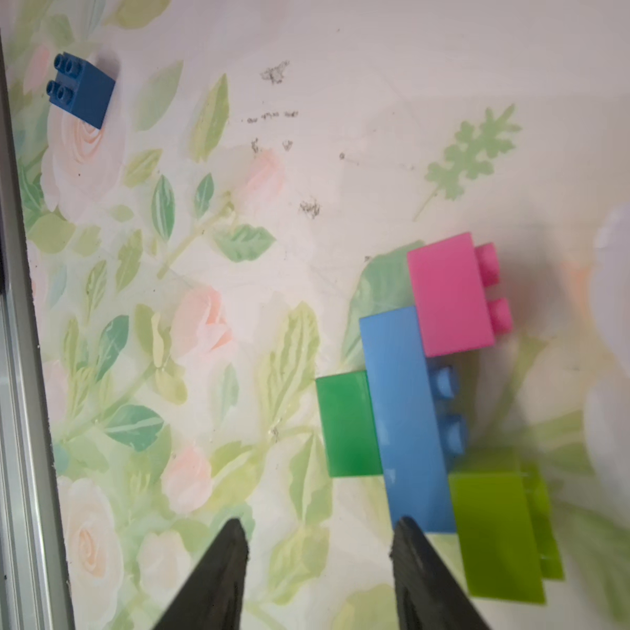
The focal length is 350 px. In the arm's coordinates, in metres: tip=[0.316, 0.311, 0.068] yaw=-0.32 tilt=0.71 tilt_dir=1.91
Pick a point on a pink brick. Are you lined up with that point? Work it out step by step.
Pink brick: pixel (450, 295)
Where the gripper would land if lowered straight down: (369, 485)
Offset right in the image ≈ 0.031 m
Offset up in the image ≈ 0.063 m
Image right, in the arm's axes = (cos(yaw), sin(yaw)) = (cos(-0.32), sin(-0.32)) = (0.949, -0.315)
Image up, in the arm's axes = (-sin(yaw), cos(yaw)) = (0.315, 0.949)
Move = offset right × image right + offset up × image up = 0.031 × (0.949, -0.315) + 0.063 × (0.315, 0.949) = (0.049, 0.050) m
Target = tip + move = (0.316, 0.311) + (0.049, 0.050) = (0.365, 0.361) m
Distance to move = √(0.049² + 0.050²) = 0.070 m
Lined up (within 0.02 m)? 0.070 ≥ 0.02, so no
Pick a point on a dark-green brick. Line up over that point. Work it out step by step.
Dark-green brick: pixel (348, 422)
Where the gripper would land if lowered straight down: (369, 485)
Offset right in the image ≈ -0.007 m
Offset up in the image ≈ 0.021 m
Image right, in the arm's axes = (cos(yaw), sin(yaw)) = (cos(-0.32), sin(-0.32)) = (0.949, -0.315)
Image up, in the arm's axes = (-sin(yaw), cos(yaw)) = (0.315, 0.949)
Move = offset right × image right + offset up × image up = -0.007 × (0.949, -0.315) + 0.021 × (0.315, 0.949) = (0.000, 0.022) m
Target = tip + move = (0.316, 0.311) + (0.000, 0.022) = (0.316, 0.333) m
Distance to move = √(0.000² + 0.022²) = 0.022 m
Already lined up (within 0.02 m)? 0.022 ≥ 0.02, so no
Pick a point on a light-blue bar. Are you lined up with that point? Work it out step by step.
Light-blue bar: pixel (407, 415)
Where the gripper would land if lowered straight down: (369, 485)
Offset right in the image ≈ 0.016 m
Offset up in the image ≈ 0.026 m
Image right, in the arm's axes = (cos(yaw), sin(yaw)) = (cos(-0.32), sin(-0.32)) = (0.949, -0.315)
Image up, in the arm's axes = (-sin(yaw), cos(yaw)) = (0.315, 0.949)
Move = offset right × image right + offset up × image up = 0.016 × (0.949, -0.315) + 0.026 × (0.315, 0.949) = (0.023, 0.020) m
Target = tip + move = (0.316, 0.311) + (0.023, 0.020) = (0.339, 0.331) m
Distance to move = √(0.023² + 0.020²) = 0.030 m
Lined up (within 0.02 m)? 0.030 ≥ 0.02, so no
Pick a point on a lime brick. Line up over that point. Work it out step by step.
Lime brick: pixel (500, 534)
Where the gripper would land if lowered straight down: (369, 485)
Offset right in the image ≈ 0.043 m
Offset up in the image ≈ -0.004 m
Image right, in the arm's axes = (cos(yaw), sin(yaw)) = (cos(-0.32), sin(-0.32)) = (0.949, -0.315)
Image up, in the arm's axes = (-sin(yaw), cos(yaw)) = (0.315, 0.949)
Move = offset right × image right + offset up × image up = 0.043 × (0.949, -0.315) + (-0.004) × (0.315, 0.949) = (0.040, -0.017) m
Target = tip + move = (0.316, 0.311) + (0.040, -0.017) = (0.356, 0.294) m
Distance to move = √(0.040² + (-0.017)²) = 0.043 m
Already lined up (within 0.02 m)? 0.043 ≥ 0.02, so no
